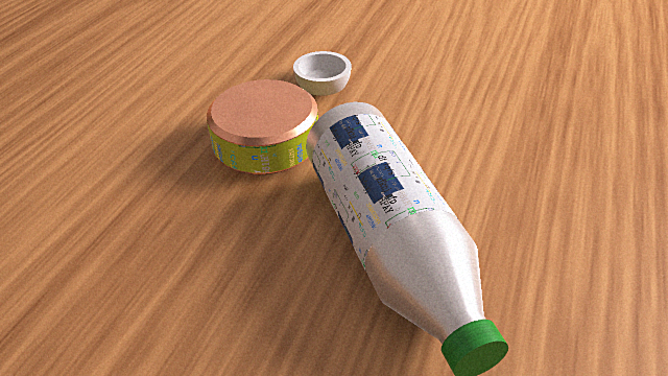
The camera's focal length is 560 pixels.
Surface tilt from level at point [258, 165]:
90 deg
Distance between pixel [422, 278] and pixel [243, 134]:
18.1 centimeters
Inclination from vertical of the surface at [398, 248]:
53 deg
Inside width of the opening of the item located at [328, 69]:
4.3 centimeters
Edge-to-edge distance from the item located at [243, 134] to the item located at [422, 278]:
1.5 centimeters
